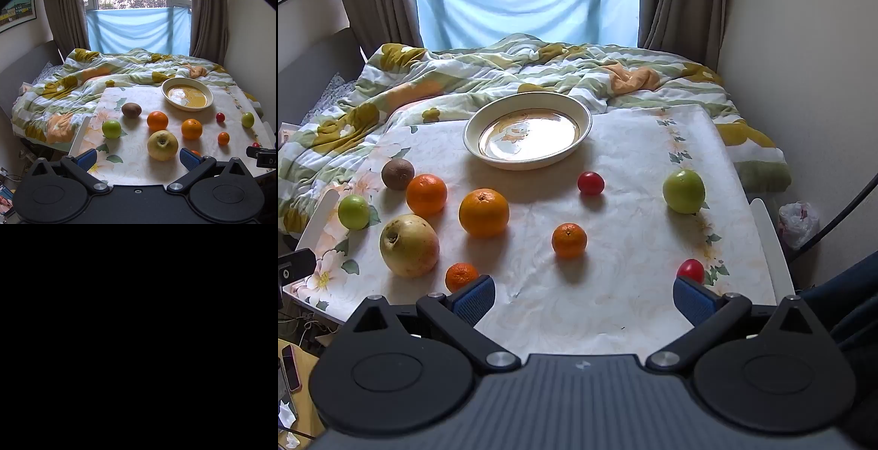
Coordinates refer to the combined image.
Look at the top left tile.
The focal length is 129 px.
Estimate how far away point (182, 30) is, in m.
1.234
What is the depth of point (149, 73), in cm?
87.1
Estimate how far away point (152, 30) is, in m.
1.283
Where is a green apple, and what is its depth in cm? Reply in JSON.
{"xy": [111, 129], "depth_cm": 31.9}
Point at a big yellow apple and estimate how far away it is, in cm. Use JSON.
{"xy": [162, 145], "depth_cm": 26.3}
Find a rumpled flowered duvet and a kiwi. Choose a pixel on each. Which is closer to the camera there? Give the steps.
Rumpled flowered duvet: pixel (86, 77), depth: about 92.2 cm
Kiwi: pixel (131, 110), depth: about 36.9 cm
Compare the depths: 36.9 < 92.2
Closer: kiwi
